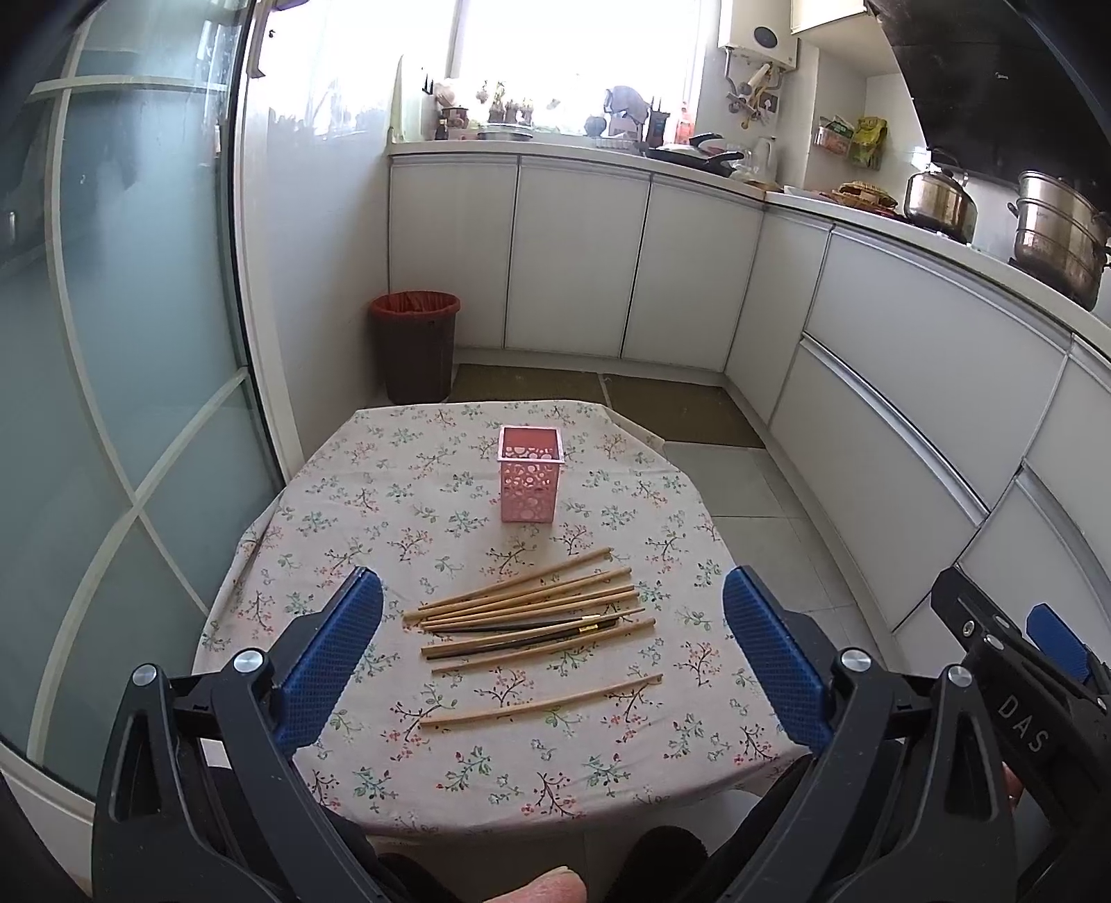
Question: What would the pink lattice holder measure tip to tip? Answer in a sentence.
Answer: I'd put the pink lattice holder at 12.1 cm.

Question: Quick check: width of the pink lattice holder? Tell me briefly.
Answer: Maybe 6.9 cm.

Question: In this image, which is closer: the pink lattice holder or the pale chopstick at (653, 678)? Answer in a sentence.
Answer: That's the pale chopstick.

